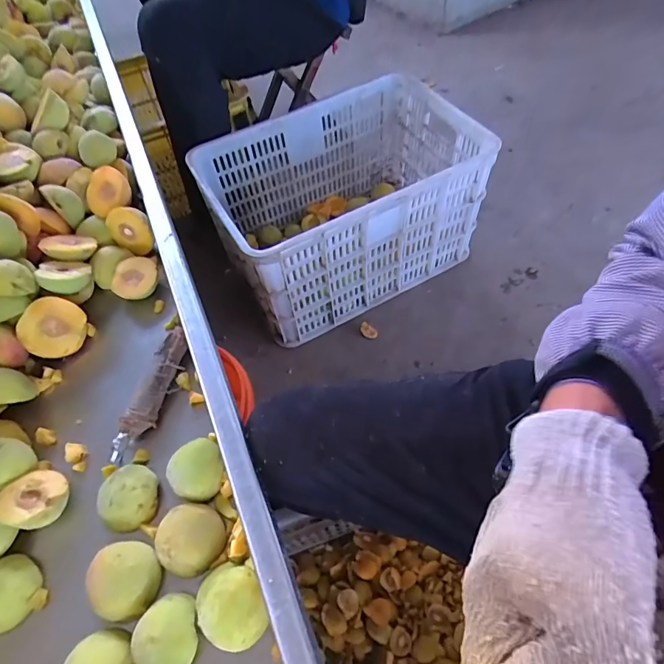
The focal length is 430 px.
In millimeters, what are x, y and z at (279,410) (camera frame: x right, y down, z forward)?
(-44, 66, 360)

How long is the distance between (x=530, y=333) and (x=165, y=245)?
773 mm

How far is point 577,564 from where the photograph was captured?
0.511 ft

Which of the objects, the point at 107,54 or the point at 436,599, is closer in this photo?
the point at 436,599

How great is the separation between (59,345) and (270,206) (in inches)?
28.68

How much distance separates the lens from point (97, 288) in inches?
20.91

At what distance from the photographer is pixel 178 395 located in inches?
17.70

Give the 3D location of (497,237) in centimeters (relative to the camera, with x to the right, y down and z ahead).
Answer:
(44.7, -25.4, 116.0)

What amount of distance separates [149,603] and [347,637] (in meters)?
0.41

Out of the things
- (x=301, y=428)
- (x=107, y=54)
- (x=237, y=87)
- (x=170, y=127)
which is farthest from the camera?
(x=237, y=87)

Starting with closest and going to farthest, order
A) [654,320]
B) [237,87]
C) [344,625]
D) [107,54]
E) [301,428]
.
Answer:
1. [654,320]
2. [301,428]
3. [344,625]
4. [107,54]
5. [237,87]

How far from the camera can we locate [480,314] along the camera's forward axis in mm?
990

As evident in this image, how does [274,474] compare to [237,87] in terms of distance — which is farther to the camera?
[237,87]

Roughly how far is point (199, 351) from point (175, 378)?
0.189 feet

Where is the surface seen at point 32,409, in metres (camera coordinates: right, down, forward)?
(-0.319, 0.082, 0.457)

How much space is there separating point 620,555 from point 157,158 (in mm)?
1218

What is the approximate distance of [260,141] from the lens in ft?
3.11

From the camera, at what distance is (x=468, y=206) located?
36.06 inches

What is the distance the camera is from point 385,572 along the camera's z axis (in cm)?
67.1

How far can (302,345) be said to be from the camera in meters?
0.96

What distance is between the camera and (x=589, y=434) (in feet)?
0.62

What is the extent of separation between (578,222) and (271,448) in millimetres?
1146
